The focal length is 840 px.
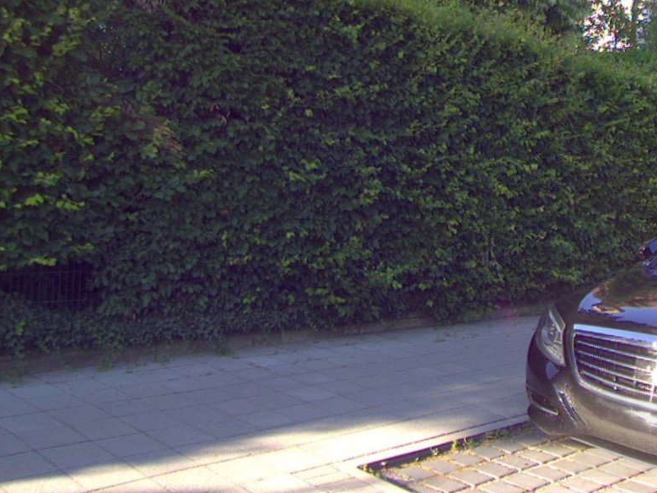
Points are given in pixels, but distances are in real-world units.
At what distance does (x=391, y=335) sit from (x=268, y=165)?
2025mm

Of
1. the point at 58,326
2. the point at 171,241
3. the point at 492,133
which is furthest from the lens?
the point at 492,133

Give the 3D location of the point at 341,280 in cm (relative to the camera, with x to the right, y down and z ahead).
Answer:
(11, 28, 733)

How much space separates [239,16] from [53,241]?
2.13 meters

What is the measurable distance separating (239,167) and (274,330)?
4.77ft

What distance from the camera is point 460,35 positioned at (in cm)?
778

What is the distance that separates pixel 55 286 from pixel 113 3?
7.13ft

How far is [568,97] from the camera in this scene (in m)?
9.22

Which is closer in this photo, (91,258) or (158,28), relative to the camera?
(91,258)

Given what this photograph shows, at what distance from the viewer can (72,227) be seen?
5.66 metres

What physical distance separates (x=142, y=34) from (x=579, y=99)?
17.1 feet

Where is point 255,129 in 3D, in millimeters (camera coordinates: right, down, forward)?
(-575, -875, 6474)

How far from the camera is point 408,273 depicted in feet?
27.3

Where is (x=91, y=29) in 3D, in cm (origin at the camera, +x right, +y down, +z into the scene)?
(-163, -143, 566)

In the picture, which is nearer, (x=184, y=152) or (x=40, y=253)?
(x=40, y=253)

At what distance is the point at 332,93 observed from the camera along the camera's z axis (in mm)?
6883

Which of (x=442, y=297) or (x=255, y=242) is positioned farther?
(x=442, y=297)

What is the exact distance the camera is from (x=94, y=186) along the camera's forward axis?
6.00m

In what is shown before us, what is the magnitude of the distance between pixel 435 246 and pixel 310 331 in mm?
1565

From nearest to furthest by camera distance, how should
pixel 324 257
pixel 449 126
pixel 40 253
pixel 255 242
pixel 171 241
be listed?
pixel 40 253, pixel 171 241, pixel 255 242, pixel 324 257, pixel 449 126

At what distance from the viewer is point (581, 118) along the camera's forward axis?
31.6 feet

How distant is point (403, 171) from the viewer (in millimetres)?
7460

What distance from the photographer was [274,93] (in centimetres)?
653
